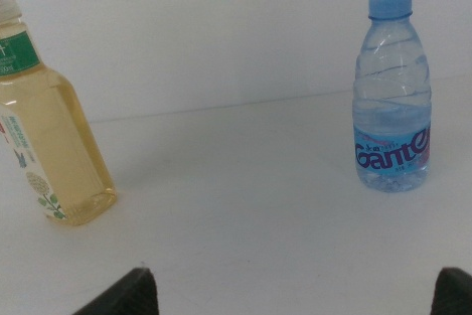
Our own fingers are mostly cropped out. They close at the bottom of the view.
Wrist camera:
Query: Which way is the bottle @ (33, 104), left or right of the gripper jaws? Answer in a sentence.
Result: Pretty sure it's left.
Query: Project the fingertip-to-bottle @ (33, 104) vector onto the approach axis: how long is it? (Unit: inches) Tell me briefly.
Result: Roughly 10.6 inches ahead of the tips.
